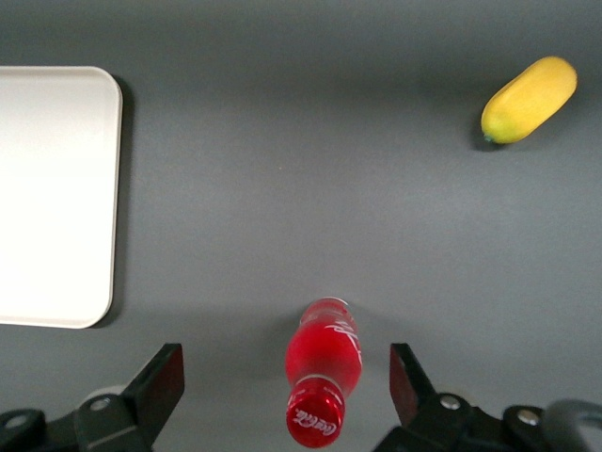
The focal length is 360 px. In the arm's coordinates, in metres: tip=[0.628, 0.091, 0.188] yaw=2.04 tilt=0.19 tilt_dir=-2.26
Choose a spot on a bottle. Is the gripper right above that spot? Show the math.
Bottle: pixel (324, 368)
Spot straight below the gripper: (312, 289)
Offset right in the picture: about 0.015 m
Offset up in the picture: about -0.023 m
Picture right, in the arm's axes = (cos(yaw), sin(yaw)) = (cos(2.04), sin(2.04)) = (-0.452, 0.892)
Picture up, in the arm's axes = (-sin(yaw), cos(yaw)) = (-0.892, -0.452)
Move = offset right * picture right + offset up * picture up = 0.015 * (-0.452, 0.892) + (-0.023) * (-0.892, -0.452) = (0.014, 0.024) m
Goal = tip + move = (0.628, 0.091) + (0.014, 0.024) = (0.642, 0.115) m
Distance to move = sqrt(0.014^2 + 0.024^2) = 0.028 m
Lined up (within 0.02 m)? 0.028 >= 0.02, so no
